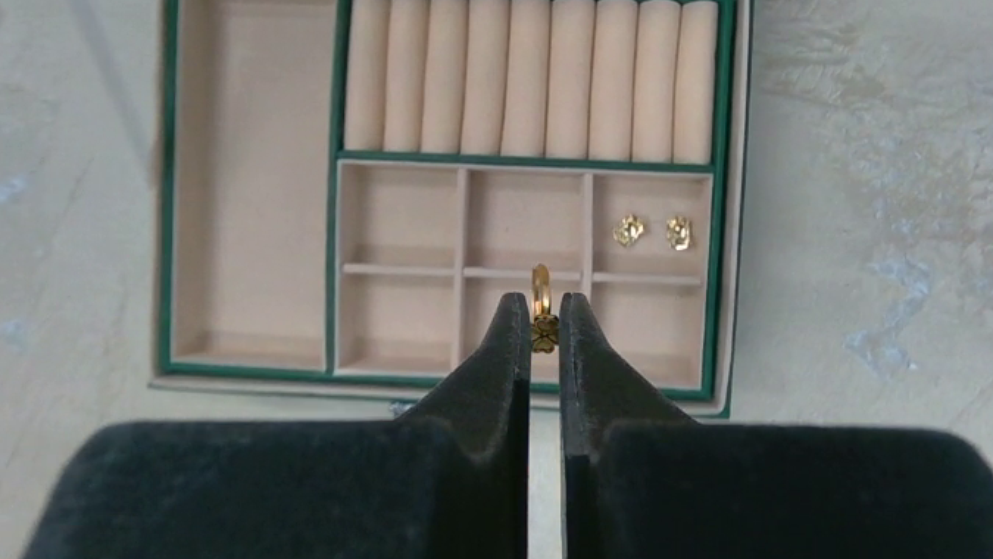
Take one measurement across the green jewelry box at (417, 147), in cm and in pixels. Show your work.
Actual size ≈ 22.2 cm
Endpoints: (161, 147), (745, 147)
Size in pixels = 745 − 161 = 584 px
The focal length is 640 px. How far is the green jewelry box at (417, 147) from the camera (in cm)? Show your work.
Distance from the camera = focal length × actual size ÷ size in pixels = 640 × 22.2 ÷ 584 = 24.3 cm
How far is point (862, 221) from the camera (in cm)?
29.9
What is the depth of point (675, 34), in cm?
24.3
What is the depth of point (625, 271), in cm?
25.4
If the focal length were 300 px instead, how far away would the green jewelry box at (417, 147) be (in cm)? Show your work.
Distance from the camera = focal length × actual size ÷ size in pixels = 300 × 22.2 ÷ 584 = 11.4 cm
